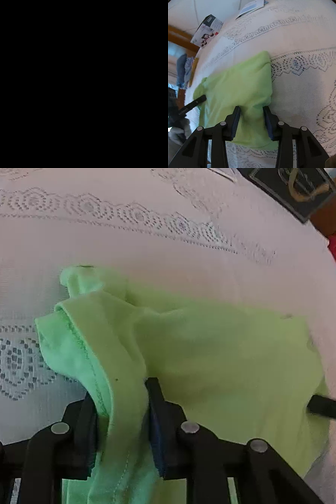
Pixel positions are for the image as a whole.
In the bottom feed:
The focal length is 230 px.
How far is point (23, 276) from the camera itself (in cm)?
11.2

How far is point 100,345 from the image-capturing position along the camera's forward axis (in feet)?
0.308

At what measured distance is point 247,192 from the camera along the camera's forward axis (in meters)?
0.353

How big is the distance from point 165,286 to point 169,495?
13.6cm

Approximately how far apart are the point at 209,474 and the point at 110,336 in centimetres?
6.9

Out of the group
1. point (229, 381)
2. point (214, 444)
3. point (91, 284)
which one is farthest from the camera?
point (229, 381)

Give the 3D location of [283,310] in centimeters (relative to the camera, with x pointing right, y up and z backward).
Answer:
(13.5, 2.7, -24.4)

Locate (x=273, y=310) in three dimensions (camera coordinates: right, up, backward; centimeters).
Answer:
(11.2, 2.5, -22.6)

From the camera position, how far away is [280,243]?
0.324m

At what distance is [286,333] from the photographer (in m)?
0.214

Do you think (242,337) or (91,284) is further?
(242,337)

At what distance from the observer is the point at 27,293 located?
0.364 feet

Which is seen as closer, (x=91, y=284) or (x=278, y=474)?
(x=278, y=474)

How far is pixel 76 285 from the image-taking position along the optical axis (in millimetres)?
120

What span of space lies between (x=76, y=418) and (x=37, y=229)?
0.125m

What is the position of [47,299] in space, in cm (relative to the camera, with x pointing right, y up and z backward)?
(-6.7, 2.0, -11.6)

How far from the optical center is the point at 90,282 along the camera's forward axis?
0.389ft

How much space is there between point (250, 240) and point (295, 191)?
13.91 inches

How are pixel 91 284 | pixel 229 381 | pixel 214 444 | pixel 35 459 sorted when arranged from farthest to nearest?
pixel 229 381 → pixel 91 284 → pixel 214 444 → pixel 35 459

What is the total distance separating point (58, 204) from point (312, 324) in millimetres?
331

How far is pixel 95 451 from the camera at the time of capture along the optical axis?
0.077 m

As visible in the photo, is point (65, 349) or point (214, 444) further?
point (65, 349)

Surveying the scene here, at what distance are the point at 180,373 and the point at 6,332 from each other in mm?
100
